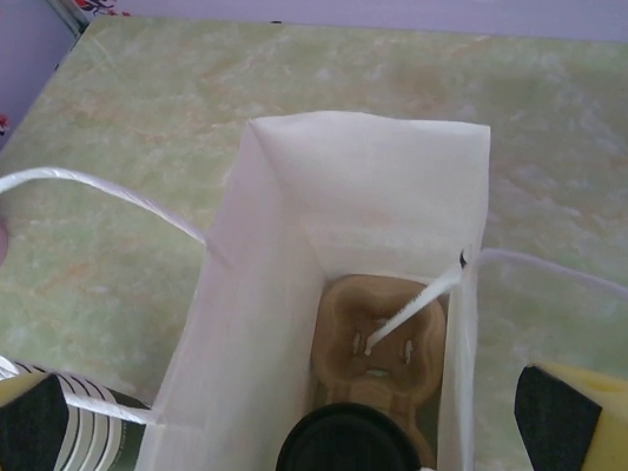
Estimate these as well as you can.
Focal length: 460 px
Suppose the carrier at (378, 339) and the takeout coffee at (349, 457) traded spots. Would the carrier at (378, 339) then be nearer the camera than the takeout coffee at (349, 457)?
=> yes
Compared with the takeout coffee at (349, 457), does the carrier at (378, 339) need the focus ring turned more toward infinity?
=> yes
